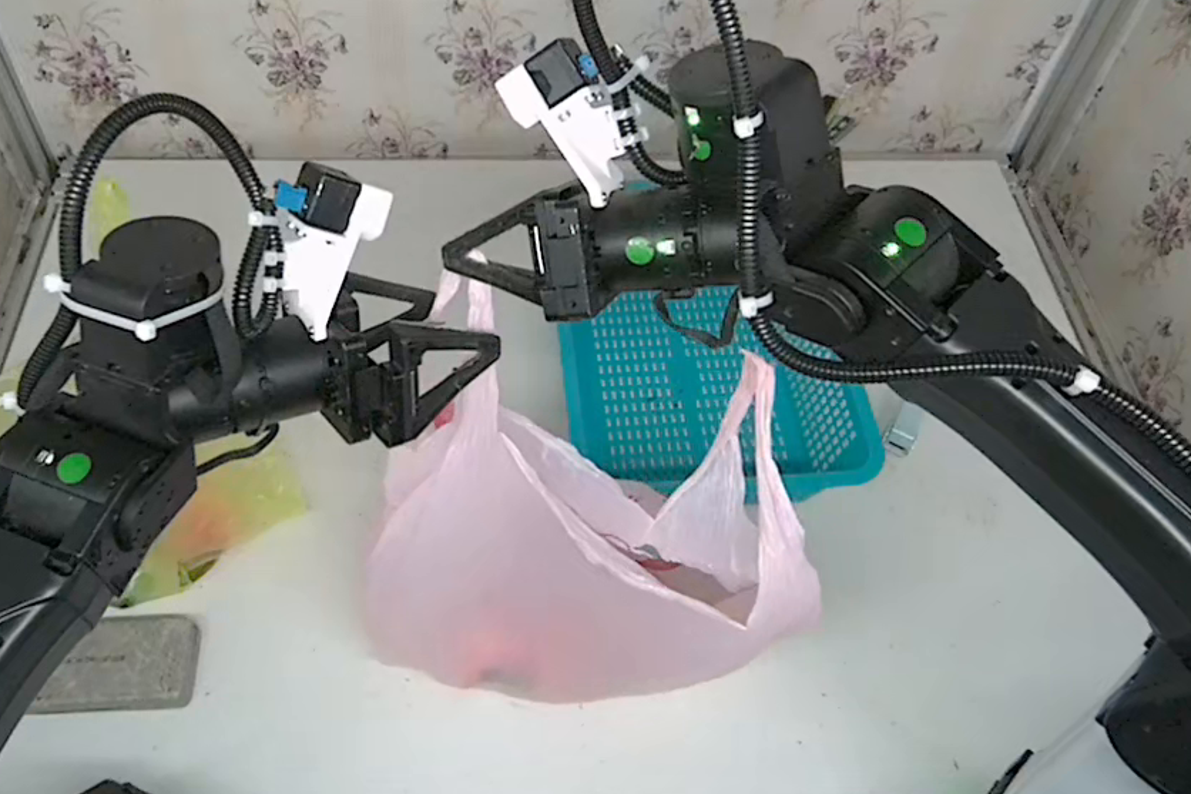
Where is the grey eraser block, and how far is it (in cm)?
(143, 662), 82.0 cm
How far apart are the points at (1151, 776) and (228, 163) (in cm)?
53.9
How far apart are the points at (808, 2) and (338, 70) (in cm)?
51.8
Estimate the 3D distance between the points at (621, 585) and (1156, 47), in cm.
82.8
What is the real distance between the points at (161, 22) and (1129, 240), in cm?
105.0
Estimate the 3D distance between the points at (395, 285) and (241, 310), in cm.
13.2
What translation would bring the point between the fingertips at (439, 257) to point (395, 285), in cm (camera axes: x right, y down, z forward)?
-3.0, 1.8, 3.7
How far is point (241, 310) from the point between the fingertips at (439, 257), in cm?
12.7
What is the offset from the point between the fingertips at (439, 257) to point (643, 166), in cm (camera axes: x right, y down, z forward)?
11.5, -5.0, -4.4
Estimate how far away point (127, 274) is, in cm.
48.7
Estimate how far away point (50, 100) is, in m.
1.186
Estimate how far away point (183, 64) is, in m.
1.150
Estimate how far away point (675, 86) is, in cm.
50.2
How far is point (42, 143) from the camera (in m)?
1.210
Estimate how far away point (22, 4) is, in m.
1.091
